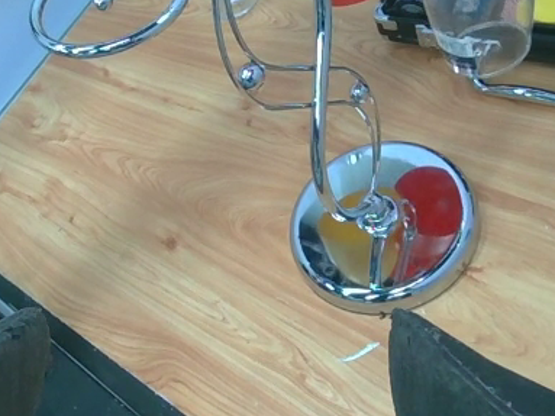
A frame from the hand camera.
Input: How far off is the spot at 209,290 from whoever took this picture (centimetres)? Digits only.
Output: 53.0
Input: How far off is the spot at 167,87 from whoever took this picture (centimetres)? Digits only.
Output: 68.1
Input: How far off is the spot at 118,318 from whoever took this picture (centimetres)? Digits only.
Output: 54.9
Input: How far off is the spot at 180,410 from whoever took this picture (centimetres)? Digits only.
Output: 48.2
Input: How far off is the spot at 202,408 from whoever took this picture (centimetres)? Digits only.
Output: 47.7
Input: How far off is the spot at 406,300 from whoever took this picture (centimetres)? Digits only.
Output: 45.3
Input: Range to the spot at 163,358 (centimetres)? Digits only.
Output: 51.2
